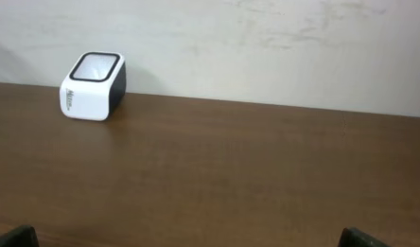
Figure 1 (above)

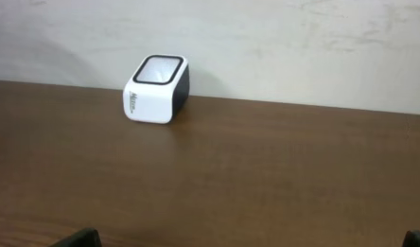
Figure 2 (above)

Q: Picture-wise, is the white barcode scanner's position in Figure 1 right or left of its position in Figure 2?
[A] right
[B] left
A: [B] left
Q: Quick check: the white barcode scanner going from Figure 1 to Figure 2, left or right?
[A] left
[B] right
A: [B] right
